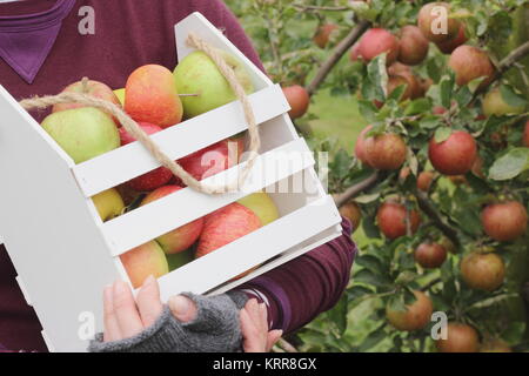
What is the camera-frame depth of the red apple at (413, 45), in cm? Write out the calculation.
Opposite edges: (412, 25), (412, 65)
Real span parallel to the image plane ≈ 6.6 cm
Apparent span = 65 - 25 = 40 px
Focal length ≈ 1480 px
Distance = focal length * real span / apparent span = 1480 * 6.6 / 40 = 244.2 cm
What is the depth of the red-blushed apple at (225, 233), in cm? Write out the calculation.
Opposite edges: (196, 252), (260, 220)
Real span parallel to the image plane ≈ 7.3 cm
Apparent span = sqrt((260 - 196)^2 + (252 - 220)^2) = 72 px
Distance = focal length * real span / apparent span = 1480 * 7.3 / 72 = 150.1 cm
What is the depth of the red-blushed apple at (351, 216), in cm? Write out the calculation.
Opposite edges: (342, 205), (357, 228)
Real span parallel to the image plane ≈ 4.4 cm
Apparent span = sqrt((357 - 342)^2 + (228 - 205)^2) = 27 px
Distance = focal length * real span / apparent span = 1480 * 4.4 / 27 = 241.2 cm
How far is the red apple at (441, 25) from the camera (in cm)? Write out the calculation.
Opposite edges: (417, 22), (460, 22)
Real span parallel to the image plane ≈ 6.5 cm
Apparent span = 460 - 417 = 43 px
Distance = focal length * real span / apparent span = 1480 * 6.5 / 43 = 223.7 cm
